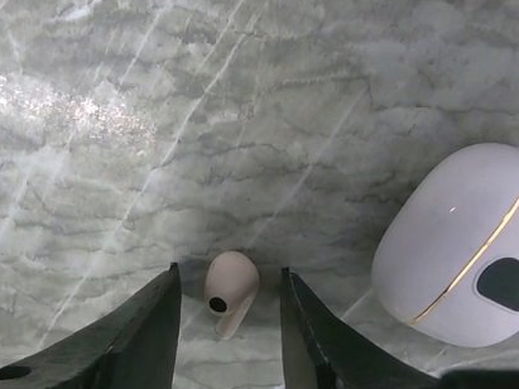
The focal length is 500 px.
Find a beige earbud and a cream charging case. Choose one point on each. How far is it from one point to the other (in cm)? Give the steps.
Beige earbud: at (231, 282), depth ≈ 14.0 cm
Cream charging case: at (495, 231), depth ≈ 11.4 cm
Offset across the image ≈ 6.3 cm
Depth offset = 14.0 - 11.4 = 2.6 cm
Total distance = sqrt(offset across the image^2 + depth offset^2) = sqrt(6.3^2 + 2.6^2) = 6.8 cm
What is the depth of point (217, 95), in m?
0.127
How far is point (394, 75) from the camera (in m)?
0.122
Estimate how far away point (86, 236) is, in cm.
14.8
